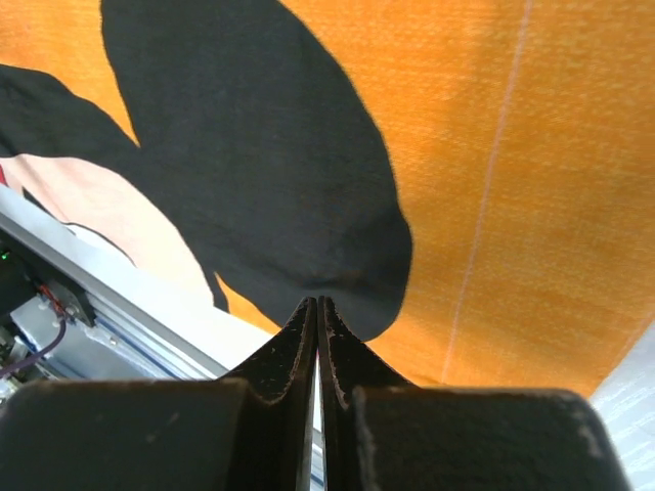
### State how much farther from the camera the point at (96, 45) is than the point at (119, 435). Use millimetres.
124

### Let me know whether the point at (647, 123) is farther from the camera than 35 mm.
Yep

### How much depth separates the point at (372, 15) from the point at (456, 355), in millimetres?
57

